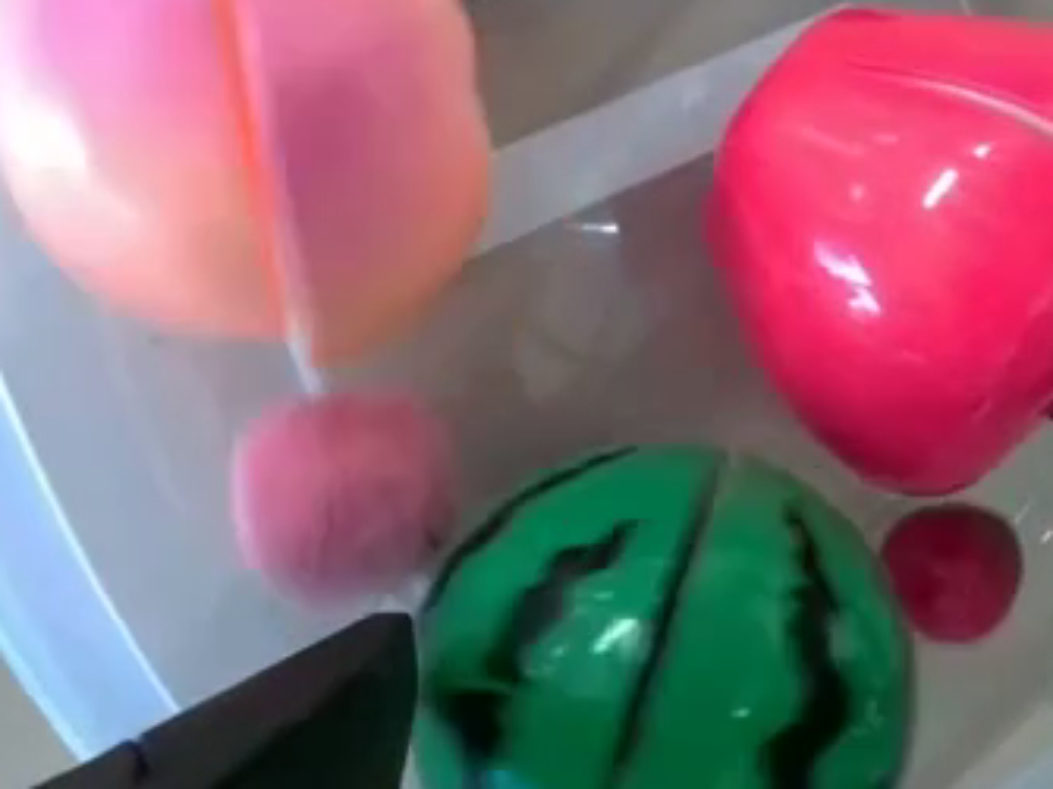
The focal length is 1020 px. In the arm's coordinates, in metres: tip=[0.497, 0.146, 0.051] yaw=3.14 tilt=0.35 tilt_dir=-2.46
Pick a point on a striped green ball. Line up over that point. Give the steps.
Striped green ball: pixel (664, 699)
Going straight down, the gripper lands at: (765, 668)
Error right in the picture ≈ -0.012 m
Error up in the picture ≈ -0.001 m
Picture right, in the arm's axes = (cos(yaw), sin(yaw)) = (cos(3.14), sin(3.14)) = (-1.000, 0.002)
Picture up, in the arm's axes = (-sin(yaw), cos(yaw)) = (-0.002, -1.000)
Move = error right · picture right + error up · picture up = -0.012 · (-1.000, 0.002) + (-0.001) · (-0.002, -1.000) = (0.012, 0.001) m
Target = tip + move = (0.497, 0.146) + (0.012, 0.001) = (0.509, 0.147) m
Distance to move = √(0.012² + 0.001²) = 0.012 m
Lined up already (within 0.02 m)? 0.012 < 0.02, so yes
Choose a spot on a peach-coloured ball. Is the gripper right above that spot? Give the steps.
Peach-coloured ball: pixel (224, 105)
Going straight down, the gripper lands at: (765, 668)
Error right in the picture ≈ -0.052 m
Error up in the picture ≈ 0.057 m
Picture right, in the arm's axes = (cos(yaw), sin(yaw)) = (cos(3.14), sin(3.14)) = (-1.000, 0.002)
Picture up, in the arm's axes = (-sin(yaw), cos(yaw)) = (-0.002, -1.000)
Move = error right · picture right + error up · picture up = -0.052 · (-1.000, 0.002) + 0.057 · (-0.002, -1.000) = (0.052, -0.057) m
Target = tip + move = (0.497, 0.146) + (0.052, -0.057) = (0.549, 0.089) m
Distance to move = √(0.052² + (-0.057)²) = 0.077 m
Lined up (within 0.02 m)? 0.077 ≥ 0.02, so no
